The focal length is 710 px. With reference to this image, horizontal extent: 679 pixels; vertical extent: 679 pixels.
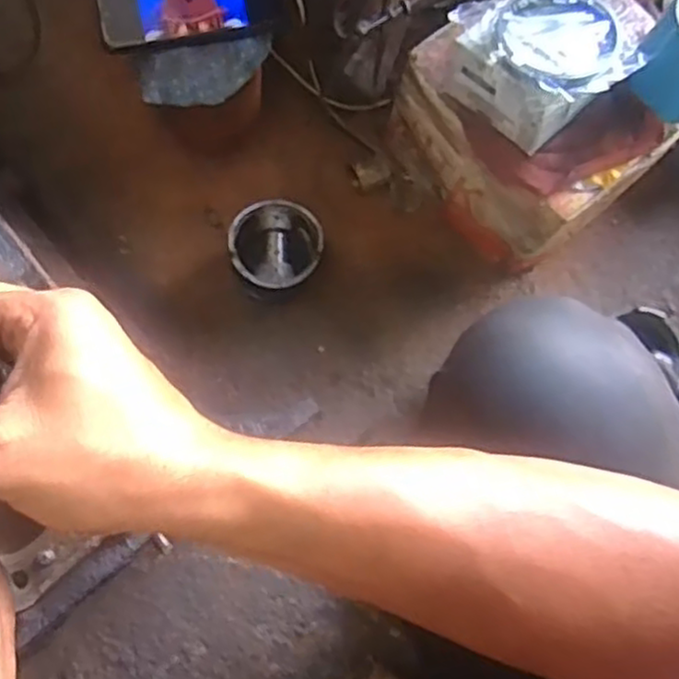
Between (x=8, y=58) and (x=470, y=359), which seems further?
(x=8, y=58)

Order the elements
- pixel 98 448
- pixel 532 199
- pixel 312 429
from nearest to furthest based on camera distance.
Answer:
pixel 98 448 → pixel 532 199 → pixel 312 429

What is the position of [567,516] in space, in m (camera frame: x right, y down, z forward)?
(0.083, 0.065, 0.278)

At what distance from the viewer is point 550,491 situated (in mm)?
283

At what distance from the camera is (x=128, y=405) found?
0.249m

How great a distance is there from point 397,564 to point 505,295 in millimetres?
584

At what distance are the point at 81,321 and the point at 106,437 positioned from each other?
0.045 meters

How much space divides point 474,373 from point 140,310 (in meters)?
0.491

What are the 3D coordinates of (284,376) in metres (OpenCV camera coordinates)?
(-0.062, 0.038, 0.770)

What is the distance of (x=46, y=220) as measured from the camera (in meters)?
0.740

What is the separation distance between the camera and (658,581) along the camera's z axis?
0.271m

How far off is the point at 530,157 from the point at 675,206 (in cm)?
29.5

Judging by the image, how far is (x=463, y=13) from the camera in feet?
2.031

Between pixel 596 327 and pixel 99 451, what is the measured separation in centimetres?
24.3

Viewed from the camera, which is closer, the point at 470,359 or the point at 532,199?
the point at 470,359

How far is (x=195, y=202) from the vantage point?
79.3 cm

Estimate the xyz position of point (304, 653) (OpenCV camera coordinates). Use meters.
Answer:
(-0.038, 0.305, 0.712)

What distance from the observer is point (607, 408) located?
339mm

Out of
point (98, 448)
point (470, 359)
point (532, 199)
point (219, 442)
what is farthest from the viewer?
point (532, 199)

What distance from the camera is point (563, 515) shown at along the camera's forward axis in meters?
0.277

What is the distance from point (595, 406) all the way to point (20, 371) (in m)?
0.247

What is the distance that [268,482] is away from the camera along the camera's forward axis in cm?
25.7

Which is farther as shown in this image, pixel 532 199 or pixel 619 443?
pixel 532 199
